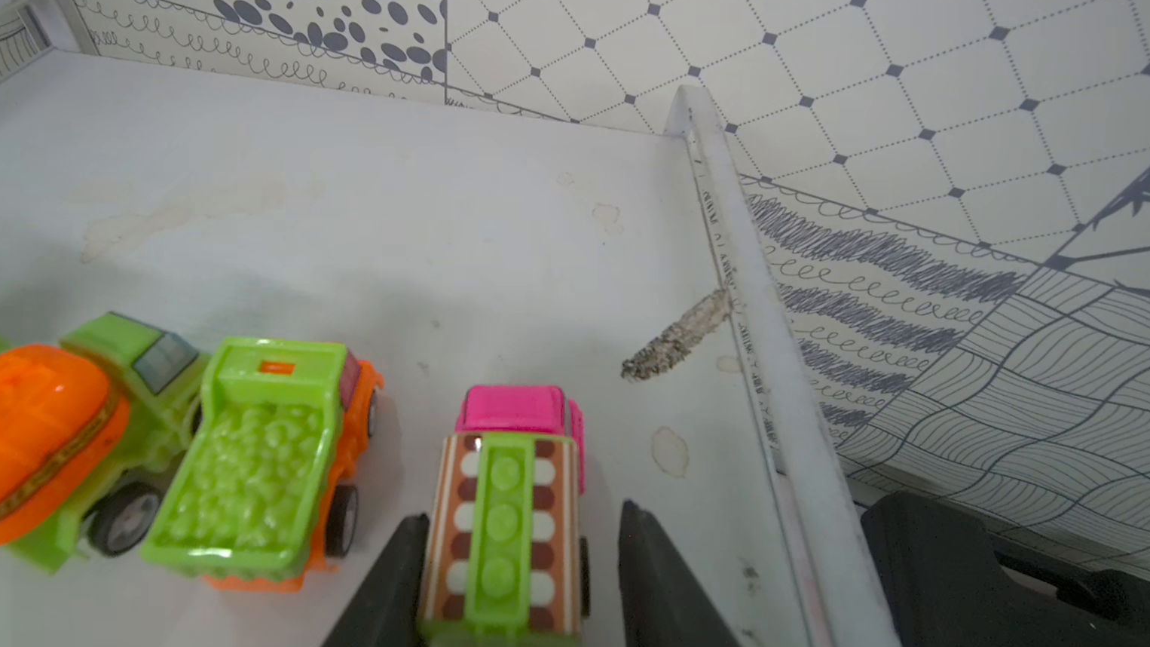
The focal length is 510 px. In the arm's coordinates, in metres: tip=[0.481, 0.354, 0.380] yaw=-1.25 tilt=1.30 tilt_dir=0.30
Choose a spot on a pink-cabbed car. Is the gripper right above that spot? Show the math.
Pink-cabbed car: at (511, 515)
Going straight down, the gripper lands at: (522, 541)
Offset right in the picture ≈ -0.004 m
Offset up in the picture ≈ -0.002 m
Picture right, in the arm's axes = (cos(yaw), sin(yaw)) = (cos(-1.25), sin(-1.25)) = (0.315, -0.949)
Picture up, in the arm's axes = (-sin(yaw), cos(yaw)) = (0.949, 0.315)
Move = offset right × picture right + offset up × picture up = -0.004 × (0.315, -0.949) + (-0.002) × (0.949, 0.315) = (-0.003, 0.003) m
Target = tip + move = (0.481, 0.354) + (-0.003, 0.003) = (0.478, 0.357) m
Distance to move = √((-0.003)² + 0.003²) = 0.004 m
Lined up (within 0.02 m)? 0.004 < 0.02, so yes
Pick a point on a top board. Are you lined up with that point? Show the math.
Top board: at (353, 218)
Going straight down, the gripper lands at: (522, 541)
Offset right in the picture ≈ -0.058 m
Offset up in the picture ≈ 0.101 m
Picture right, in the arm's axes = (cos(yaw), sin(yaw)) = (cos(-1.25), sin(-1.25)) = (0.315, -0.949)
Picture up, in the arm's axes = (-sin(yaw), cos(yaw)) = (0.949, 0.315)
Move = offset right × picture right + offset up × picture up = -0.058 × (0.315, -0.949) + 0.101 × (0.949, 0.315) = (0.078, 0.087) m
Target = tip + move = (0.481, 0.354) + (0.078, 0.087) = (0.559, 0.441) m
Distance to move = √(0.078² + 0.087²) = 0.117 m
Lined up (within 0.02 m)? 0.117 ≥ 0.02, so no
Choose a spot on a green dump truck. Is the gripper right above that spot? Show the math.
Green dump truck: at (264, 461)
Going straight down, the gripper lands at: (522, 541)
Offset right in the picture ≈ -0.047 m
Offset up in the picture ≈ 0.006 m
Picture right, in the arm's axes = (cos(yaw), sin(yaw)) = (cos(-1.25), sin(-1.25)) = (0.315, -0.949)
Picture up, in the arm's axes = (-sin(yaw), cos(yaw)) = (0.949, 0.315)
Move = offset right × picture right + offset up × picture up = -0.047 × (0.315, -0.949) + 0.006 × (0.949, 0.315) = (-0.009, 0.046) m
Target = tip + move = (0.481, 0.354) + (-0.009, 0.046) = (0.472, 0.400) m
Distance to move = √((-0.009)² + 0.046²) = 0.047 m
Lined up (within 0.02 m)? 0.047 ≥ 0.02, so no
